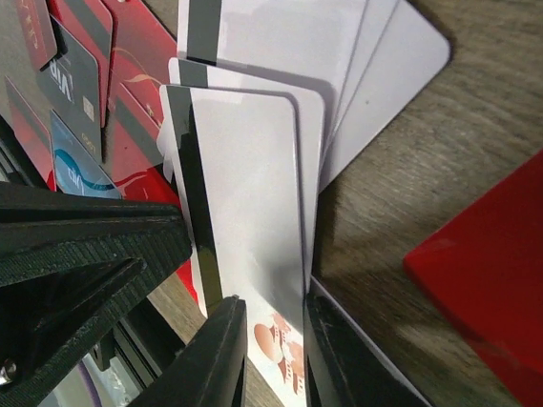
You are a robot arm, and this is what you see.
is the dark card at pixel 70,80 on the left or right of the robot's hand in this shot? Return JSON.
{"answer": "left"}
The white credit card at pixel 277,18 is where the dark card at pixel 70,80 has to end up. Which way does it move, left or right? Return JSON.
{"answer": "right"}
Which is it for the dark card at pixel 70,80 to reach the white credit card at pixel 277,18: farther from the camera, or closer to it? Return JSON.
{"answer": "closer"}
